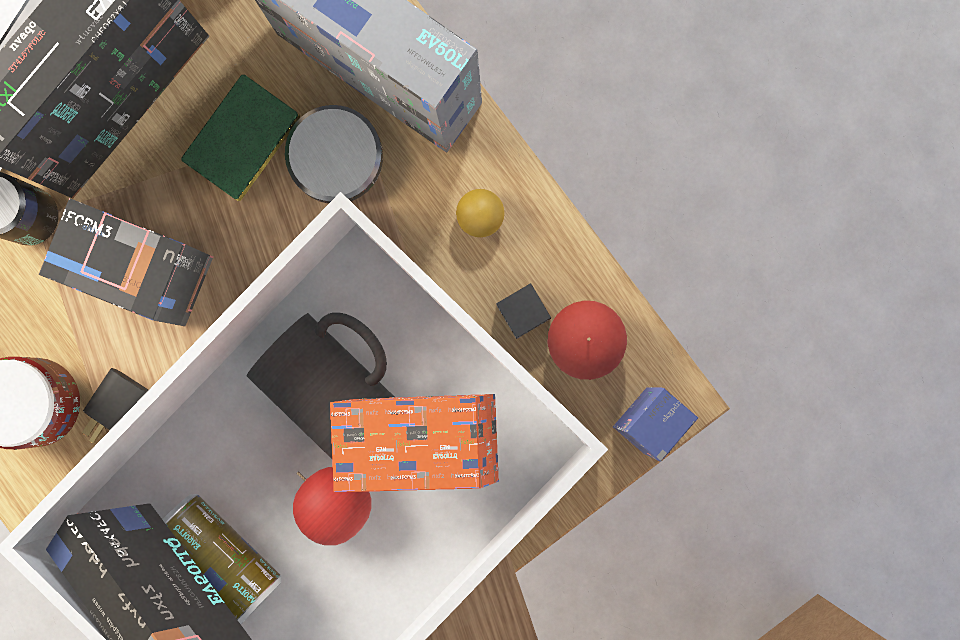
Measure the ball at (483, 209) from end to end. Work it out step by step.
Actual size ≈ 4.2 cm
Endpoints: (463, 230), (497, 196)
Size in pixels = √((497 - 463)² + (230 - 196)²) = 48 px
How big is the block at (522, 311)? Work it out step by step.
Actual size ≈ 3.5 cm
Endpoints: (506, 321), (540, 301)
Size in pixels = √((540 - 506)² + (321 - 301)²) = 39 px
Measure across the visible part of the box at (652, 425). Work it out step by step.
Actual size ≈ 4.9 cm
Endpoints: (635, 446), (675, 399)
Size in pixels = √((675 - 635)² + (446 - 399)²) = 62 px
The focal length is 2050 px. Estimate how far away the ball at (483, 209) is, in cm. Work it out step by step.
Distance from the camera = focal length · actual size / size in pixels = 2050 · 4.2 / 48 = 179.4 cm
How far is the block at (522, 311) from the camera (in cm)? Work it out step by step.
Distance from the camera = focal length · actual size / size in pixels = 2050 · 3.5 / 39 = 184.0 cm
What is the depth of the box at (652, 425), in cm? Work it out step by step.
Distance from the camera = focal length · actual size / size in pixels = 2050 · 4.9 / 62 = 162.0 cm
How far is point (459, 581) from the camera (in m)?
1.715
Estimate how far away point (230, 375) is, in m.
1.820
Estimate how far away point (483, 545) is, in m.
1.812
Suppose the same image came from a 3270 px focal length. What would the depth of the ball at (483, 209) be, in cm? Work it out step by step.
Distance from the camera = focal length · actual size / size in pixels = 3270 · 4.2 / 48 = 286.1 cm
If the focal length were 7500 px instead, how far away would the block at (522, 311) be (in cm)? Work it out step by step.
Distance from the camera = focal length · actual size / size in pixels = 7500 · 3.5 / 39 = 673.1 cm
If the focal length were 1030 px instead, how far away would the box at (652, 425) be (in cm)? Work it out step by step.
Distance from the camera = focal length · actual size / size in pixels = 1030 · 4.9 / 62 = 81.4 cm
